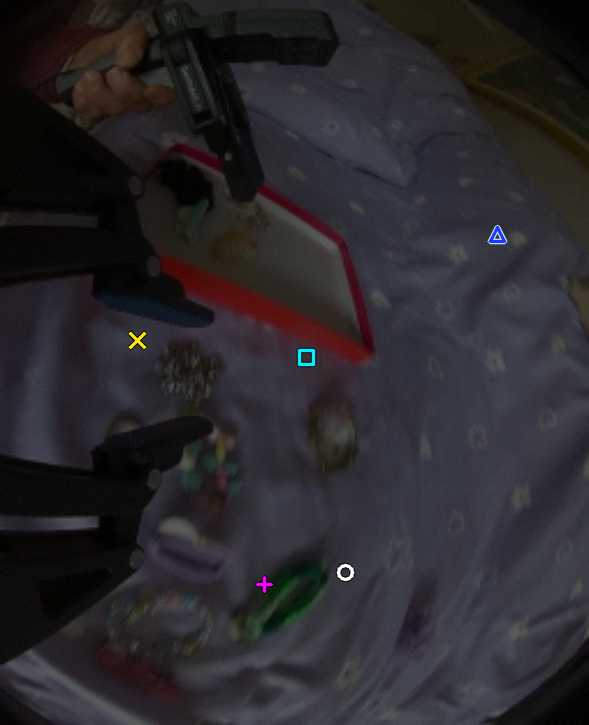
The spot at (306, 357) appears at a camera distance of 264 mm.
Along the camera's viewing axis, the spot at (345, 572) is 187 mm out.
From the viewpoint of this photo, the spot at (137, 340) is 165 mm away.
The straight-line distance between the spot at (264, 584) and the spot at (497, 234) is 680 mm.
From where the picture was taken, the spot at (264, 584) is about 152 mm away.
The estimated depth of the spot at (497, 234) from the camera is 396 mm.
